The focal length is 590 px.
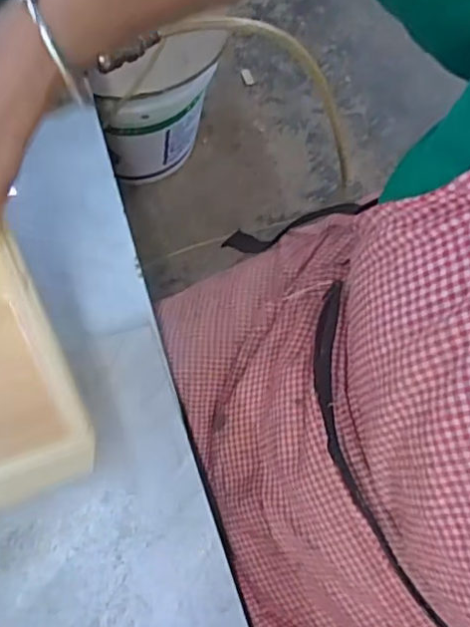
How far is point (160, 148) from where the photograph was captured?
1.100 metres

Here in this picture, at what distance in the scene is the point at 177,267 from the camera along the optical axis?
111.7 centimetres

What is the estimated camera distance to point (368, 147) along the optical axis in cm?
129.1

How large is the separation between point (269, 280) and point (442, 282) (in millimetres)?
228

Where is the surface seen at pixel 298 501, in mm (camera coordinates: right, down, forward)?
(37, 119, 365)

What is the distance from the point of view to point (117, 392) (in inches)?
14.51

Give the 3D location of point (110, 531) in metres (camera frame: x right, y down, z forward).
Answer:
(-0.077, 0.135, 0.340)

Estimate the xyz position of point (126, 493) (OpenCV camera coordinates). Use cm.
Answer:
(-6.8, 11.3, 34.9)

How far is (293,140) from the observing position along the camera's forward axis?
1.283 metres

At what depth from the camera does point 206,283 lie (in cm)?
48.5

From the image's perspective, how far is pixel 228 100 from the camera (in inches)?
49.43

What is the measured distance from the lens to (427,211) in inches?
9.67

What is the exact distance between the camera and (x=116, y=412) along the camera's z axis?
364 mm
